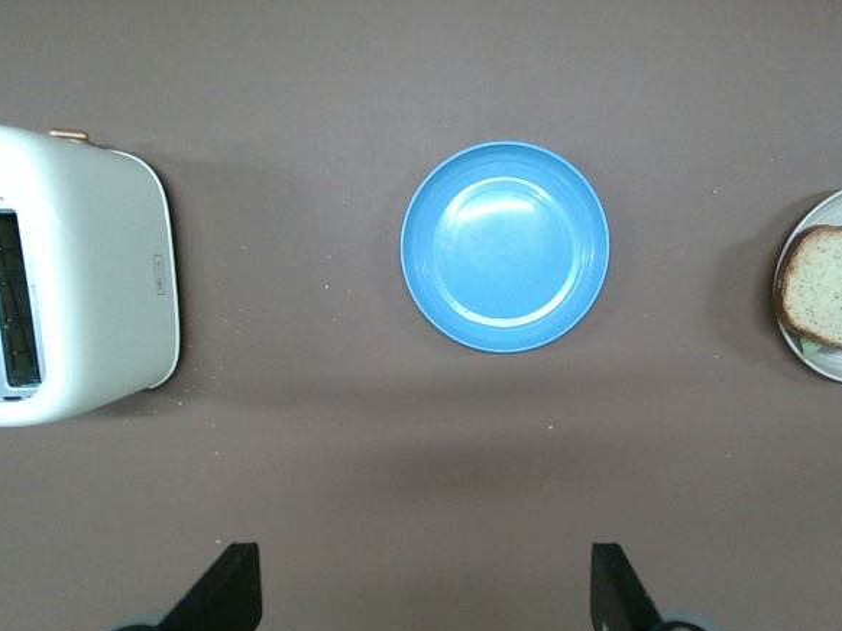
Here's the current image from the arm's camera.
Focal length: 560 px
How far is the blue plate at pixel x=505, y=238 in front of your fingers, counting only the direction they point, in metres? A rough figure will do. 0.40 metres.
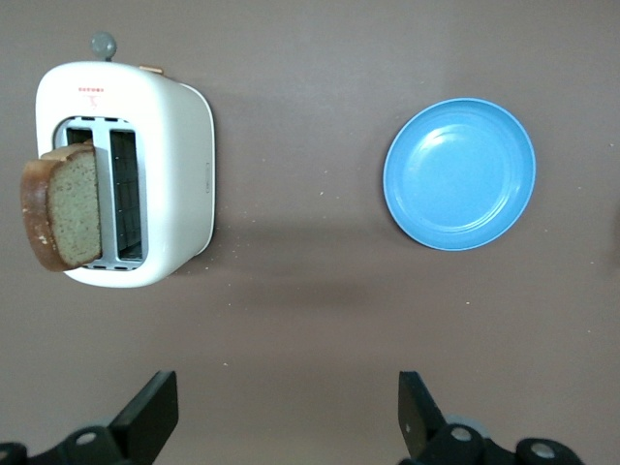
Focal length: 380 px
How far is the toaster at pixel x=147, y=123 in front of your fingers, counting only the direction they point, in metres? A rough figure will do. 0.20 metres.
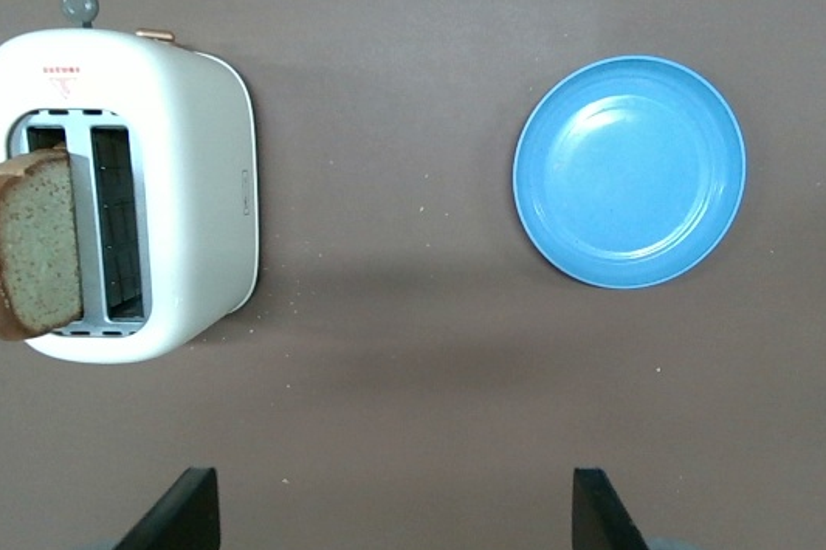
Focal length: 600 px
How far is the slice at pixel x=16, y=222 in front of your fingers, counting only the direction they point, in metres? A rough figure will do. 0.18 metres.
